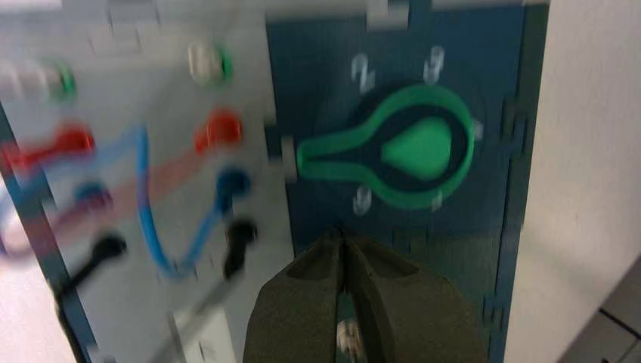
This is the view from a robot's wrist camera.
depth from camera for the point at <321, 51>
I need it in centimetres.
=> 12.7 cm, roughly.
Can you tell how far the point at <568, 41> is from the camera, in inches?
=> Close to 8.7 in.
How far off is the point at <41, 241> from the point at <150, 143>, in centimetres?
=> 6.7 cm or so.
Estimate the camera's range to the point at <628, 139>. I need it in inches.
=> 9.8 in.
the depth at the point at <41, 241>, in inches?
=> Looks like 5.6 in.
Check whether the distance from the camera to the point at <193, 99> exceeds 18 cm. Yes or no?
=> No
